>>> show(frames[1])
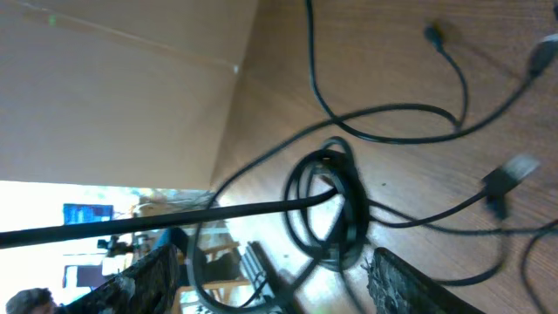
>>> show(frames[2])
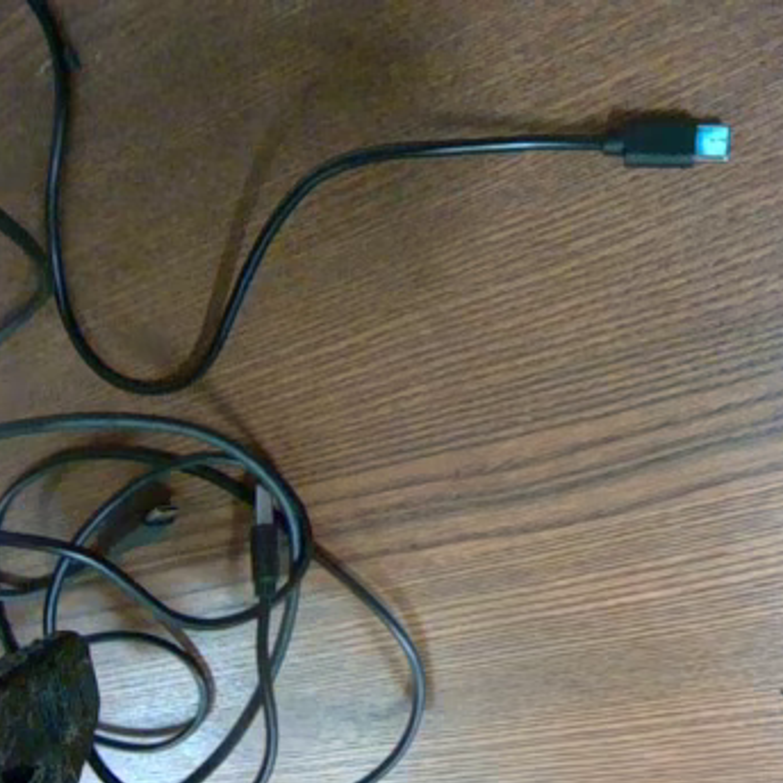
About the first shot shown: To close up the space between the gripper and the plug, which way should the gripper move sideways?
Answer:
Right
